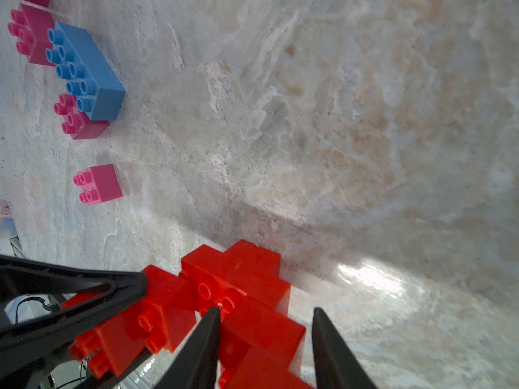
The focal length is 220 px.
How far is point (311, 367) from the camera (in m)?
0.15
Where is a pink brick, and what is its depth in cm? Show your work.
Position in the image: (96, 180)
Edges: (81, 189), (116, 178)
Size in pixels = √((116 - 81)² + (189 - 178)²) = 37 px
Real size ≈ 3.4 cm
Distance from the camera = focal length × real size / size in pixels = 220 × 3.4 / 37 = 20.2 cm
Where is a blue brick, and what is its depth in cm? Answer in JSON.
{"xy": [83, 68], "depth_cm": 16.2}
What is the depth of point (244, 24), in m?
0.11
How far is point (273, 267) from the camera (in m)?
0.13
